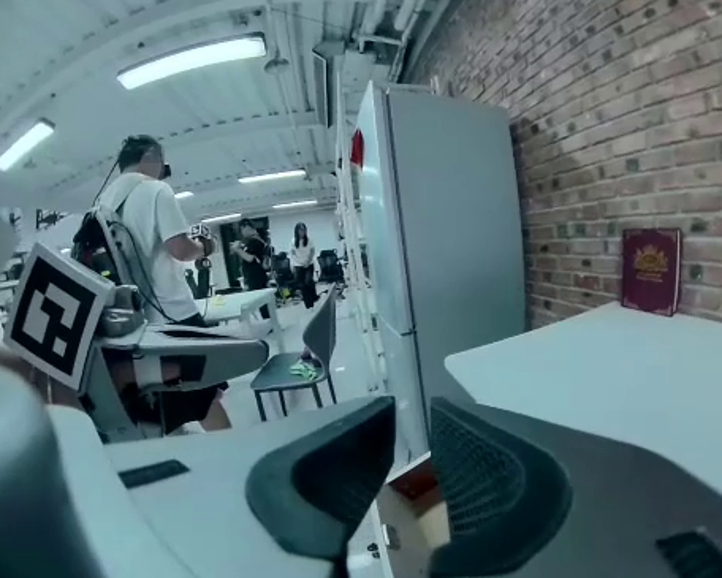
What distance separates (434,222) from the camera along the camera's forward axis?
28.86 inches

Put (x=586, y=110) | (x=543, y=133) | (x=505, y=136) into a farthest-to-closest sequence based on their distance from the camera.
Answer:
1. (x=505, y=136)
2. (x=543, y=133)
3. (x=586, y=110)

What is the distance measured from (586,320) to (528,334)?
18.3 cm

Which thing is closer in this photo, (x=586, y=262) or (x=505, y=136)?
(x=586, y=262)

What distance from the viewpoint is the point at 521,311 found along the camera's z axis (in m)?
0.834

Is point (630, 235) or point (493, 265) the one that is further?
point (493, 265)

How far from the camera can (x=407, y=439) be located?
1.069m

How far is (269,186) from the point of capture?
416.6cm

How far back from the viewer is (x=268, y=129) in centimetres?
286.5

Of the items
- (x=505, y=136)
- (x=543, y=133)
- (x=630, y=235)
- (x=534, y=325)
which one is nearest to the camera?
(x=630, y=235)

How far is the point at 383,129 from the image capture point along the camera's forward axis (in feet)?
2.190

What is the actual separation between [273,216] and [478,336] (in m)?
4.112

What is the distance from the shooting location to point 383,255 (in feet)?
2.748

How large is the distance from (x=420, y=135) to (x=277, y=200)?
4.079 metres

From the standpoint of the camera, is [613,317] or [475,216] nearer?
[613,317]

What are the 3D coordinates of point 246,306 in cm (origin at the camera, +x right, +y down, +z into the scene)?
(-61.4, 9.3, 126.6)

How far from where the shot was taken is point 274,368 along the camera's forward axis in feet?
4.232

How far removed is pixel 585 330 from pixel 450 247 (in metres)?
0.478

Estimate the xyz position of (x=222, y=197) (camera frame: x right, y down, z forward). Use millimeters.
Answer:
(-2657, -1674, 4207)

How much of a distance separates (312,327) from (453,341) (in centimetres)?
58.5

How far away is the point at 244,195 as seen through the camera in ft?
13.803

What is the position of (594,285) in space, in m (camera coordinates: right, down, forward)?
(0.743, -0.005, 0.545)

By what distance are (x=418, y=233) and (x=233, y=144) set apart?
4.002m
